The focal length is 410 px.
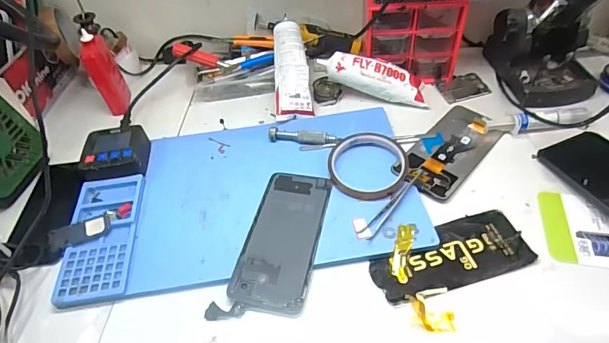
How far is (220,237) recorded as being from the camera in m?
0.43

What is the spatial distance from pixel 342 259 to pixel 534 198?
22.1cm

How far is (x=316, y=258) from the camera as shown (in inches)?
15.94

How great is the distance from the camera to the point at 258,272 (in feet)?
1.30

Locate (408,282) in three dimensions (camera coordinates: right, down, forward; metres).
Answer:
(0.099, 0.105, 0.389)

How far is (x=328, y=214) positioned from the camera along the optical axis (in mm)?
440

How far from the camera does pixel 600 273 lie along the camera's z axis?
0.38 metres

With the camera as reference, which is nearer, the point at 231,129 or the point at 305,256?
the point at 305,256

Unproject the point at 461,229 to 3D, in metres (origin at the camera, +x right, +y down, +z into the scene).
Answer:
(0.163, 0.060, 0.424)

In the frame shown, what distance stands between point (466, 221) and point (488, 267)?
0.06 m

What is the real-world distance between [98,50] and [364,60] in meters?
0.36

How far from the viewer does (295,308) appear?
374mm

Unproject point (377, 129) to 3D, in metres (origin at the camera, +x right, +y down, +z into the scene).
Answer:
(0.095, -0.054, 0.527)

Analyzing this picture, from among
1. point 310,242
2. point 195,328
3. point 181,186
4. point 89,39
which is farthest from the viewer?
point 89,39

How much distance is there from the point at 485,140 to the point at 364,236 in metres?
0.21

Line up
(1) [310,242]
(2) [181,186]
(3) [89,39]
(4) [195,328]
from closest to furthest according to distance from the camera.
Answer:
(4) [195,328] < (1) [310,242] < (2) [181,186] < (3) [89,39]

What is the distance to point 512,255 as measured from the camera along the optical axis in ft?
1.30

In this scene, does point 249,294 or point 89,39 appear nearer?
point 249,294

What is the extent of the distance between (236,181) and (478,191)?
0.28 m

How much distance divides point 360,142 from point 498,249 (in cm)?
19.2

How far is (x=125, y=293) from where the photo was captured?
1.293 ft

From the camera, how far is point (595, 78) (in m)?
0.56
